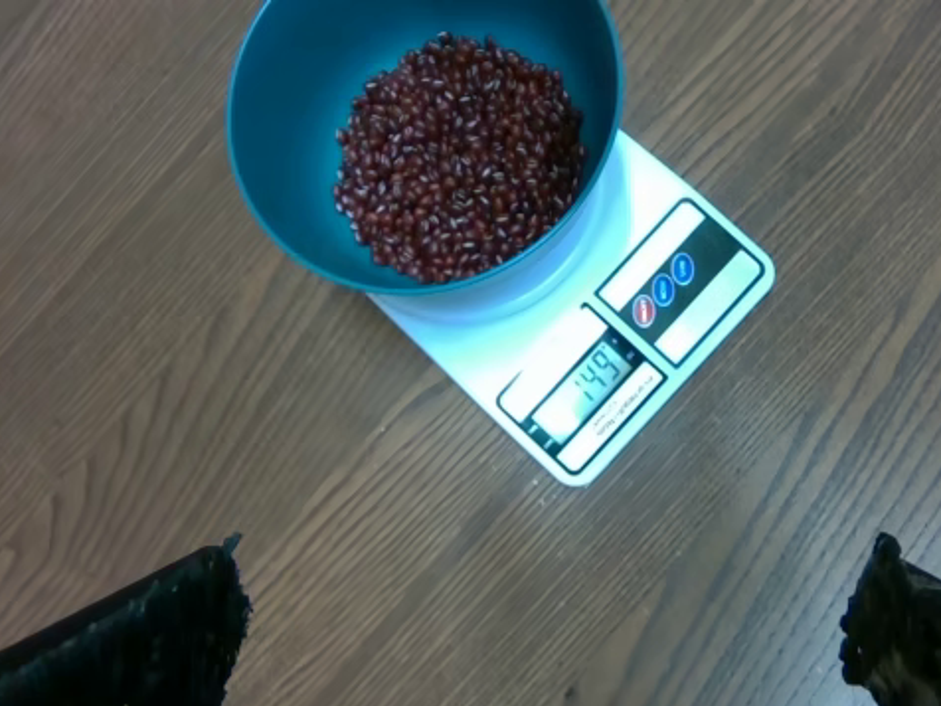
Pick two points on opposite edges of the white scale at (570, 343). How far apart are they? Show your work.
True size ~ 15.3 cm
Opposite edges: (473, 398), (681, 178)
Size in the image = sqrt((681 - 473)**2 + (398 - 178)**2) = 303 px
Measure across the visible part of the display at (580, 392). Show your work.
True size ~ 5.2 cm
Opposite edges: (546, 429), (618, 353)
Size in the image = sqrt((618 - 546)**2 + (429 - 353)**2) = 105 px
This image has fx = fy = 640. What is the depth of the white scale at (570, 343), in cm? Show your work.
Distance from the camera = focal length * true size / size in the image = 640 * 15.3 / 303 = 32.3 cm
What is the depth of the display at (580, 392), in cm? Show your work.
Distance from the camera = focal length * true size / size in the image = 640 * 5.2 / 105 = 31.7 cm
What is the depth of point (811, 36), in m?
0.349
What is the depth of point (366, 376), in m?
0.354
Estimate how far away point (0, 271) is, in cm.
39.6
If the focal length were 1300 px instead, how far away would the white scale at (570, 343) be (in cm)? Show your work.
Distance from the camera = focal length * true size / size in the image = 1300 * 15.3 / 303 = 65.6 cm
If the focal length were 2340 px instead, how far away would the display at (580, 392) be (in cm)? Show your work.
Distance from the camera = focal length * true size / size in the image = 2340 * 5.2 / 105 = 115.9 cm
